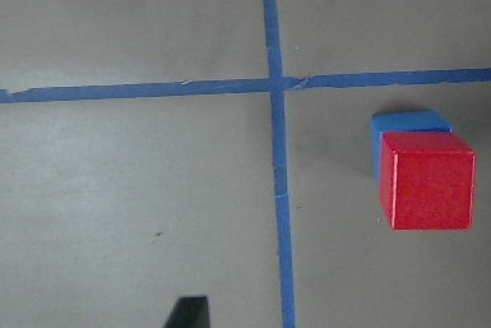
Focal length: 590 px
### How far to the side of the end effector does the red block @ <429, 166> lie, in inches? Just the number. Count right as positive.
1.8

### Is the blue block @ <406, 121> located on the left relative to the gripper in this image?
Nope.

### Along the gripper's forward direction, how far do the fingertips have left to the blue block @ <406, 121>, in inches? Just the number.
10.0

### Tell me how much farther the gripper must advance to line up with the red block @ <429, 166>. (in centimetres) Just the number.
18.2

